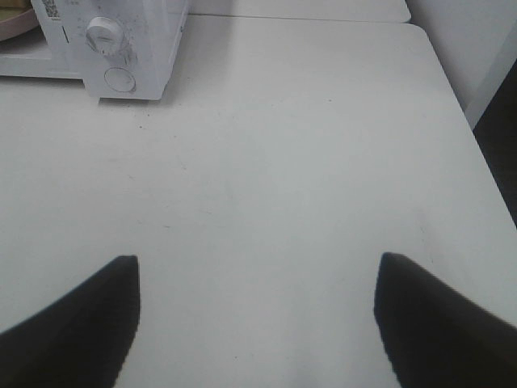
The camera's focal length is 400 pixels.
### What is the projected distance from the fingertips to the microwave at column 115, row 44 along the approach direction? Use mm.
361 mm.

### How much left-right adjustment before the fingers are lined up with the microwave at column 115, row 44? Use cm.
Estimate: 14.6 cm to the left.

